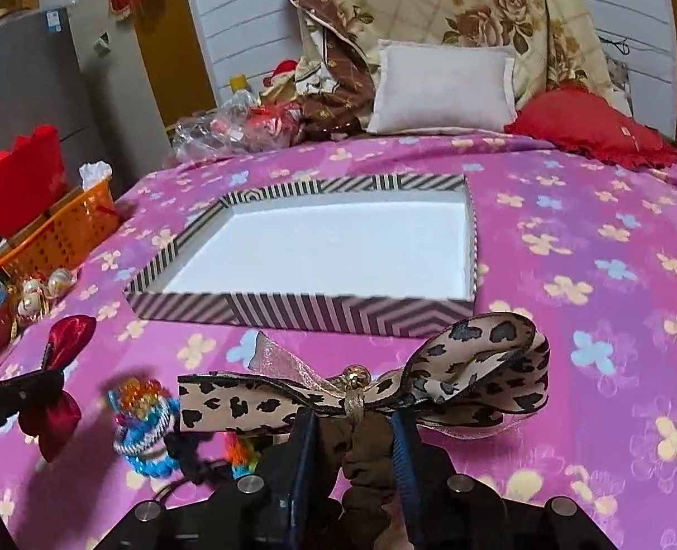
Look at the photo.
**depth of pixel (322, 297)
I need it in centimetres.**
22.9

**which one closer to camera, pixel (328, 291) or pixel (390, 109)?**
pixel (328, 291)

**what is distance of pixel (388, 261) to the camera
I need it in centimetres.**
31.3

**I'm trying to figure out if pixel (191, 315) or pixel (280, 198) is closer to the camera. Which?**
pixel (191, 315)

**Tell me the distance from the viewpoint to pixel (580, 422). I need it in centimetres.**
14.9

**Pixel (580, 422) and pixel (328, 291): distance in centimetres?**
21.7

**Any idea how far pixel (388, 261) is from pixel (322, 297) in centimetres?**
10.5

